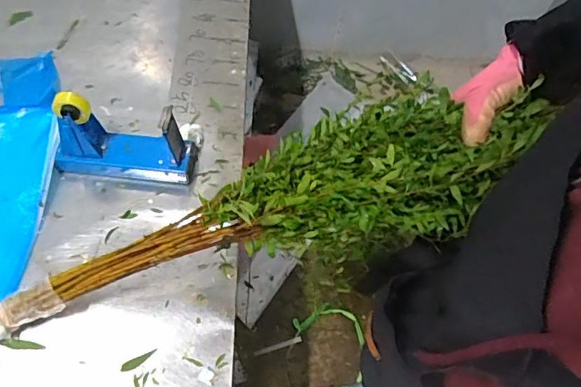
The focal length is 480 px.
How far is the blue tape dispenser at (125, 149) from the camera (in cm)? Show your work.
Opposite edges: (58, 130), (198, 148)
Actual size ≈ 20.1 cm
Apparent size = √((198 - 58)² + (148 - 130)²) = 141 px
Distance from the camera = focal length × actual size / apparent size = 480 × 20.1 / 141 = 68.4 cm
